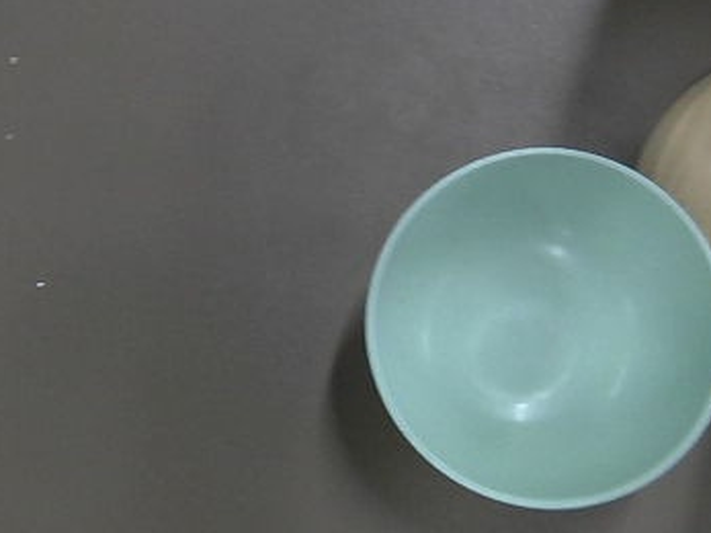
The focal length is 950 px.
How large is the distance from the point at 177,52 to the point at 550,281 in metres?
0.191

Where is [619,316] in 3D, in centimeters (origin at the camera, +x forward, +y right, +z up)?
(38.9, 10.7, -2.1)

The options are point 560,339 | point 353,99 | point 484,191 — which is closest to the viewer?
point 484,191

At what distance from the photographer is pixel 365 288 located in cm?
40.7

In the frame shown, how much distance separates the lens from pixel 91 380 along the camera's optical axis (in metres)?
0.396

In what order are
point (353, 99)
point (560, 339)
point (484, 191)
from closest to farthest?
1. point (484, 191)
2. point (560, 339)
3. point (353, 99)

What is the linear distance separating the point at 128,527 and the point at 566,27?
0.947 feet

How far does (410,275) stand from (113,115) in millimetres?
152

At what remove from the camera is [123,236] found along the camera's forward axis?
40.7 cm

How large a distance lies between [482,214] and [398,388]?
0.078 metres

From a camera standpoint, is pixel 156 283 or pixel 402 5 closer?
pixel 156 283

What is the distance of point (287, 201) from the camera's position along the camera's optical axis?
41.2cm

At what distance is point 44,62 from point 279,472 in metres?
0.208

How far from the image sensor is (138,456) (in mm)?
391

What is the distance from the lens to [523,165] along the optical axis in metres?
0.366

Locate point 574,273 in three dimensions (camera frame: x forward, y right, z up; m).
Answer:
(0.395, 0.090, -0.003)

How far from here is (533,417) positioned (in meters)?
0.389

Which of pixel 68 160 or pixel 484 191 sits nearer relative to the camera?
pixel 484 191

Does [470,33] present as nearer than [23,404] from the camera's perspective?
No

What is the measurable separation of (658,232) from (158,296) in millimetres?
205

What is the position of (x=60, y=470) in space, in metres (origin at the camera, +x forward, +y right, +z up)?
(0.389, -0.124, -0.085)

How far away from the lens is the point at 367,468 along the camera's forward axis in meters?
0.394

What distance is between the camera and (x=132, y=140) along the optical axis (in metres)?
0.415
